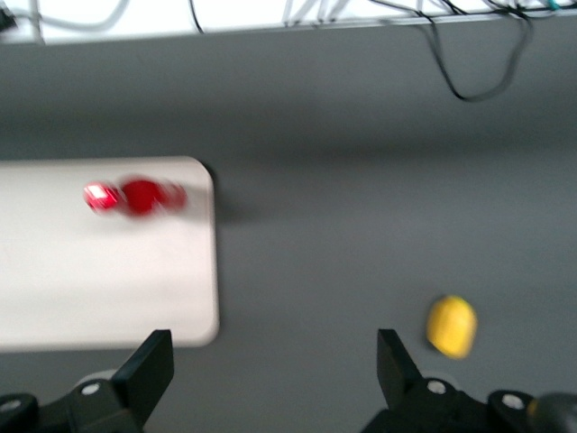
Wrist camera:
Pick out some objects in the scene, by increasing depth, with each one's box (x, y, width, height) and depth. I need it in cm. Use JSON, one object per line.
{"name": "red bottle", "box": [84, 177, 103, 39], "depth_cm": 35.6}
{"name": "yellow object", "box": [427, 296, 50, 63], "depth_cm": 48.1}
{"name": "white tray", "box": [0, 158, 218, 194], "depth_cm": 50.3}

